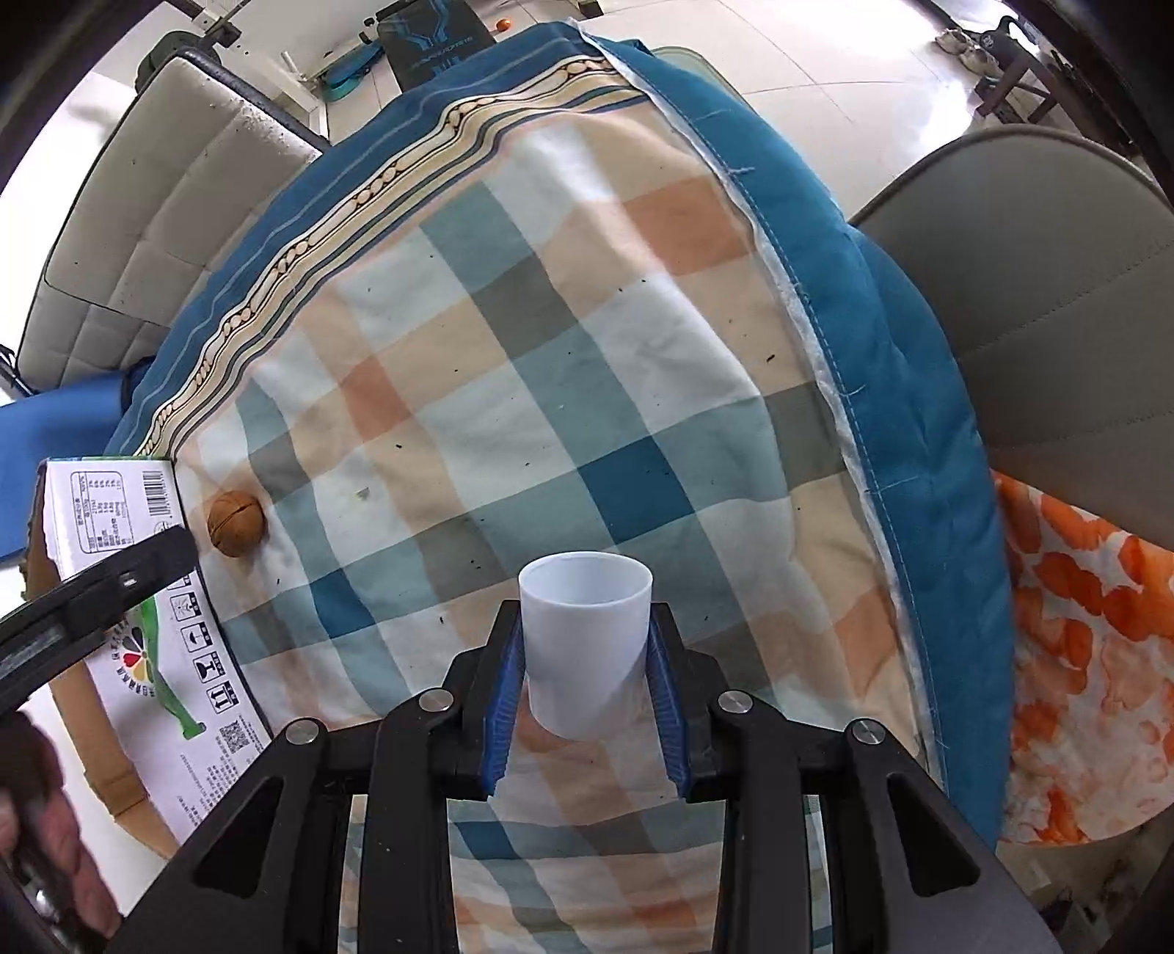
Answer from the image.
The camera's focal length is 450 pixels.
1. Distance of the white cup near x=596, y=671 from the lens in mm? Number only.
100
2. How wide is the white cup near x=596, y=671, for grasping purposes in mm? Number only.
29
